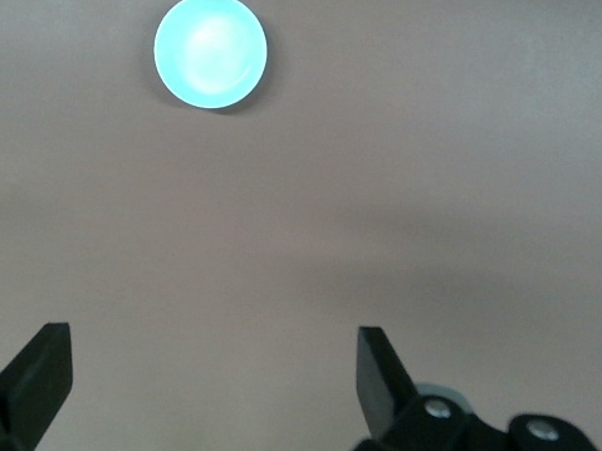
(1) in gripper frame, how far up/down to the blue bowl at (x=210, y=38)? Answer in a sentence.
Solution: The TCP, moving up or down in gripper coordinates to center on the blue bowl at (x=210, y=38), needs to go 6.0 in up.
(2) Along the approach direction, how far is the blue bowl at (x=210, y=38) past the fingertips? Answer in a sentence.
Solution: The along-axis distance from the fingertips to the blue bowl at (x=210, y=38) works out to 15.9 in.
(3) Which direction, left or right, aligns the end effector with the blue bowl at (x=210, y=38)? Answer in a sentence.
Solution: Compared with the jaws, the blue bowl at (x=210, y=38) is off to the left.
